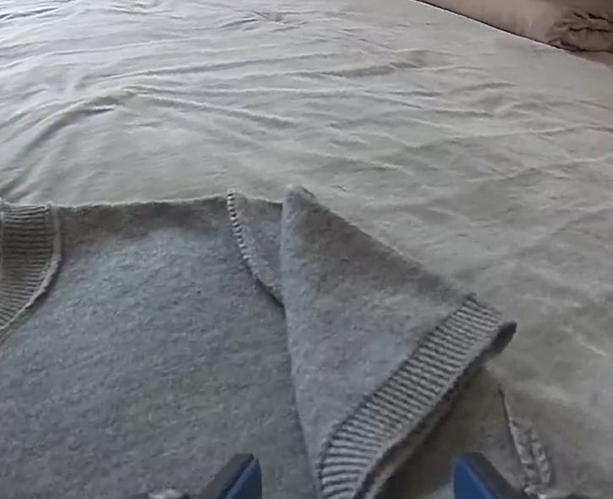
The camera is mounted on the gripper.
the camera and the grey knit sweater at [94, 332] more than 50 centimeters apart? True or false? False.
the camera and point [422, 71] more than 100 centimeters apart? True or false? False.
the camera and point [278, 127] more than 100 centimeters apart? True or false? False.
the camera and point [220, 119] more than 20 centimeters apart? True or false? True.
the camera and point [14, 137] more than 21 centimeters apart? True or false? True.
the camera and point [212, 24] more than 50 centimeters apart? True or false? True.
